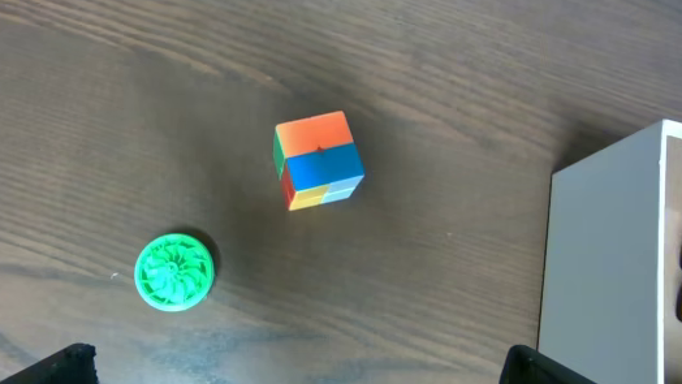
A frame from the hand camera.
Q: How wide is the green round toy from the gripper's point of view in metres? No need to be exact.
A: about 0.05 m
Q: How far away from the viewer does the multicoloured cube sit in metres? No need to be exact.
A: about 0.28 m
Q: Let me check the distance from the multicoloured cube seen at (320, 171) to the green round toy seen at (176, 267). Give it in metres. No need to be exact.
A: about 0.11 m
